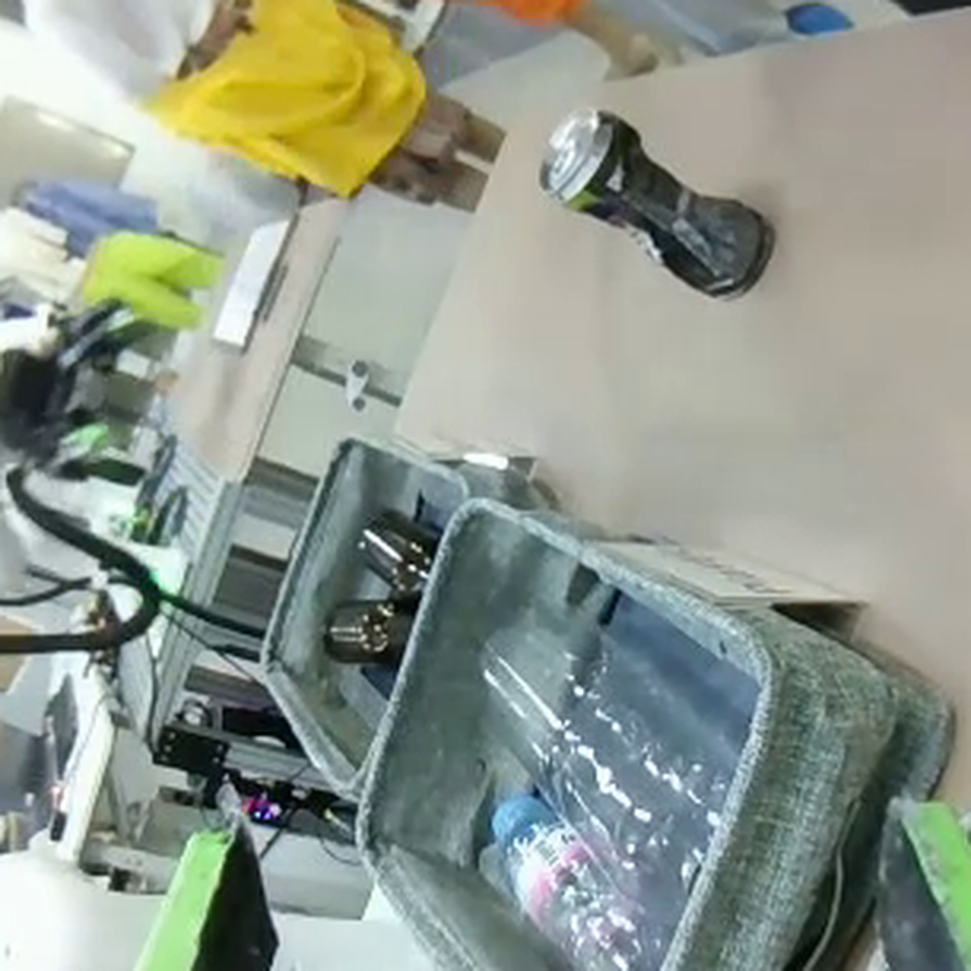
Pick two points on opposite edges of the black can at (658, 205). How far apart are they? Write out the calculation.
Physical size ≈ 14.2 cm
Edges: (552, 134), (761, 273)
Size in pixels = √((761 - 552)² + (273 - 134)²) = 251 px
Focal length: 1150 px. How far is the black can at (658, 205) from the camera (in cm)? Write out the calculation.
Distance = focal length × physical size / size in pixels = 1150 × 14.2 / 251 = 65.1 cm
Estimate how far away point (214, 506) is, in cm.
225.9
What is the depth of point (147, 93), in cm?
225.3
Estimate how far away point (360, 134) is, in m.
2.412
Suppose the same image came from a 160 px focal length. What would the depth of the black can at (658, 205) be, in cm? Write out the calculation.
Distance = focal length × physical size / size in pixels = 160 × 14.2 / 251 = 9.1 cm
